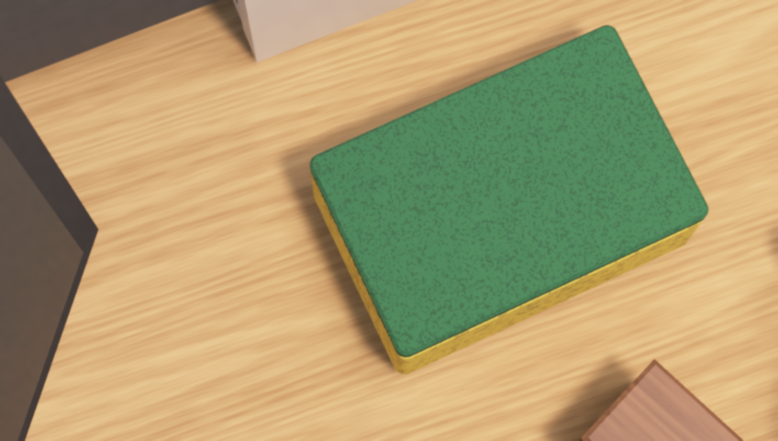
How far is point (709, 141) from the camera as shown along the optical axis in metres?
0.607

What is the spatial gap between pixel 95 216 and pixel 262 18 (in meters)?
0.086

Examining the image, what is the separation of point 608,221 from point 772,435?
0.296ft

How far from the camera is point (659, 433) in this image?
1.764 ft

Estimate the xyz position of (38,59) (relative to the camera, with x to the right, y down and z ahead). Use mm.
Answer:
(-110, -51, 588)

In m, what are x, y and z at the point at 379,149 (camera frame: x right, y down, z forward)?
(-0.003, -0.021, 0.563)

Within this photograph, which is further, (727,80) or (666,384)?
(727,80)

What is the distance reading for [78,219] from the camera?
0.474m

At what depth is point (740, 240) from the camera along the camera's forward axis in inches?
23.60

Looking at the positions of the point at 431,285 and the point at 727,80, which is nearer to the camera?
the point at 431,285

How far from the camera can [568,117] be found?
56.6 cm

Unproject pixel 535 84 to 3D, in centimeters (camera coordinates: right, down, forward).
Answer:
(4.5, -4.1, 56.9)

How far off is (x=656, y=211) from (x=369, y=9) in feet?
0.387

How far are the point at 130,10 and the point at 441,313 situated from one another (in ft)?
0.448

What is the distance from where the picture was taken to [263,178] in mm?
603

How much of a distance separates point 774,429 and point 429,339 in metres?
0.119

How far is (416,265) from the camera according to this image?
555 millimetres

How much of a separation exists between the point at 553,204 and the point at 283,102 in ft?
0.337

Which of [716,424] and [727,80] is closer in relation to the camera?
[716,424]

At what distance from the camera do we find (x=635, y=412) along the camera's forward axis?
53.9 cm

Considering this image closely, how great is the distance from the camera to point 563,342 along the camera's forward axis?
592mm
